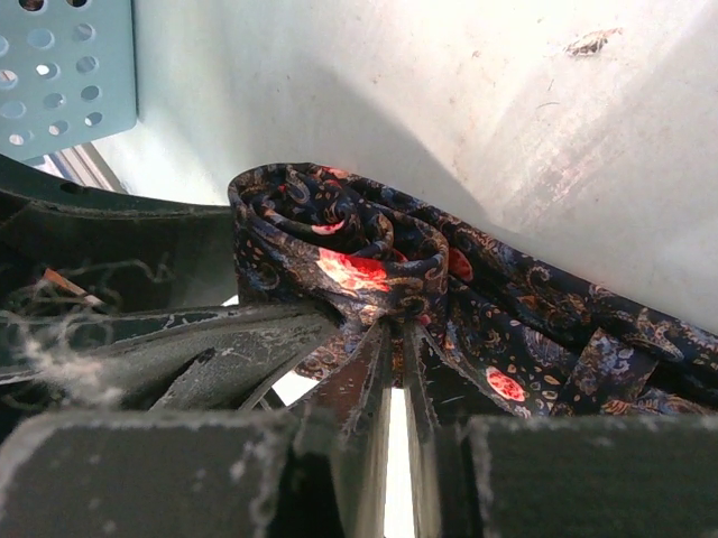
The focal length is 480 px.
The spot at pixel (517, 206) is how far from the camera? (in inches) Roughly is fine.
Approx. 5 inches.
Distance of the spot at pixel (552, 100) from the lens? (in inches) Roughly is fine.
Approx. 4 inches.
What's the length of the vector from the spot at pixel (635, 146) to the spot at pixel (165, 45)? (in inches) Roughly is fine.
Approx. 8 inches.
The spot at pixel (558, 380) — depth? (in inches) Roughly is fine.
Approx. 4 inches.
What margin of depth does the spot at pixel (43, 50) have over the spot at pixel (635, 146)? (in inches) Roughly is fine.
Approx. 4 inches.
Quick one: depth of the spot at pixel (424, 140)? (in inches) Roughly is fine.
Approx. 5 inches.
Would you say the spot at pixel (165, 45) sits under 6 inches away from the camera?
No.
